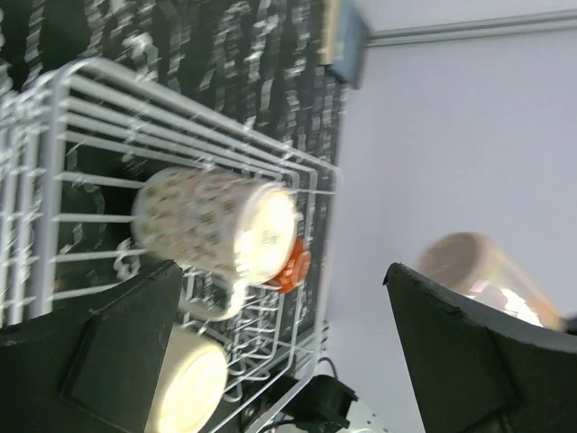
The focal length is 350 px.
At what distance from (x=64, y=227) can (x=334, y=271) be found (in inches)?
28.73

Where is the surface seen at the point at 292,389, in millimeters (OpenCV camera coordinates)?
(5, 289, 596)

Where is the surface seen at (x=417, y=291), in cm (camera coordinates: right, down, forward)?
(4.2, 2.4, 11.6)

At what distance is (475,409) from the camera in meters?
0.080

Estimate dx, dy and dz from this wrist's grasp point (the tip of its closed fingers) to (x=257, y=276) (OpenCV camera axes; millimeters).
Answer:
(-24, 25, 129)

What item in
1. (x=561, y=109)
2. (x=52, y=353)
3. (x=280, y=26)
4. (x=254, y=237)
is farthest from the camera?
(x=561, y=109)

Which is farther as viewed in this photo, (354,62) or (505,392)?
(354,62)

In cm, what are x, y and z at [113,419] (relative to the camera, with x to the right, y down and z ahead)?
(-4.5, 5.1, 8.9)

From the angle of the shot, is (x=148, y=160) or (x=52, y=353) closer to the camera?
(x=52, y=353)

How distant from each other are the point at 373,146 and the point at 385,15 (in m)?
0.304

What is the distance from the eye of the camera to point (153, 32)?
318mm

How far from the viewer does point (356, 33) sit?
724mm

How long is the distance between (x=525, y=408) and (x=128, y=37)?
0.352 meters

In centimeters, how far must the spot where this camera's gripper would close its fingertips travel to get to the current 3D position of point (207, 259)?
14.6

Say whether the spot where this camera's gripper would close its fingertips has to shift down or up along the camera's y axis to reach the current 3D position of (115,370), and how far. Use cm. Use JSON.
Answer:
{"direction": "down", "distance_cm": 1.9}

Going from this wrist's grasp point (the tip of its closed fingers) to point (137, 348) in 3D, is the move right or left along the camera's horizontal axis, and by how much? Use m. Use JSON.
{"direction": "left", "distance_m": 0.043}

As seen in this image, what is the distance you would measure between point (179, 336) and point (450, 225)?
27.41 inches

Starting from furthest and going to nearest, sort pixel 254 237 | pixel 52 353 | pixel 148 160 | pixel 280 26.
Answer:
pixel 280 26 → pixel 148 160 → pixel 254 237 → pixel 52 353

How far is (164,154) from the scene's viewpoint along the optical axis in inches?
13.61

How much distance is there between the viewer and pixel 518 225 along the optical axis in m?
0.743

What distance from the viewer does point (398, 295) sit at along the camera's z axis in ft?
0.441

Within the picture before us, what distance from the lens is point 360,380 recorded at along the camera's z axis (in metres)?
0.902

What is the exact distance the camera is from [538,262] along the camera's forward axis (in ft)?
2.386

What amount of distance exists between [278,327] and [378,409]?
1.472 feet

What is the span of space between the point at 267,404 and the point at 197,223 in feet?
1.500

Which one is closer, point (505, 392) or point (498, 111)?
point (505, 392)

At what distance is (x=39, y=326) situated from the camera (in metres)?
0.074
